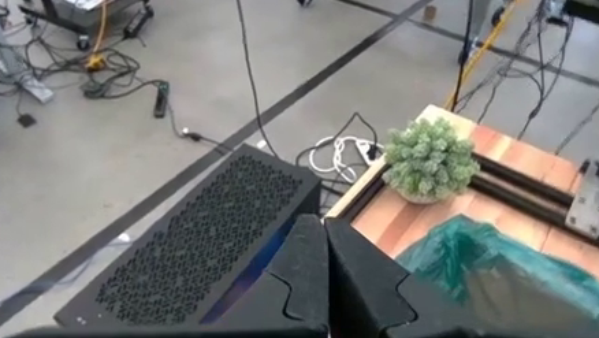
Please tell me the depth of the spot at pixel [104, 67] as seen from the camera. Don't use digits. Two hundred fifty centimetres
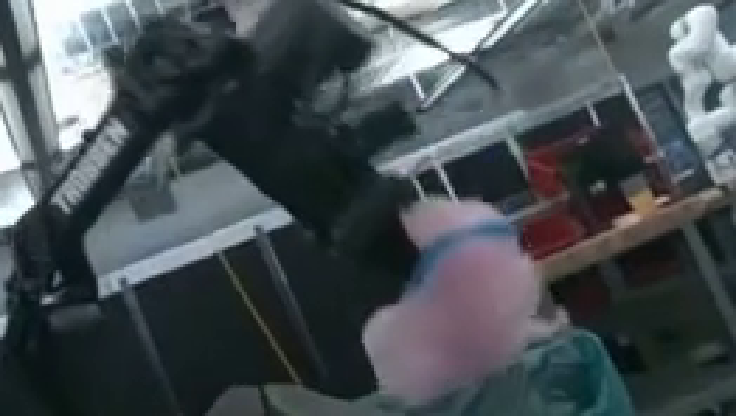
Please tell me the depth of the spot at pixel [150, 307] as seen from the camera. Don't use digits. Four hundred forty-three centimetres
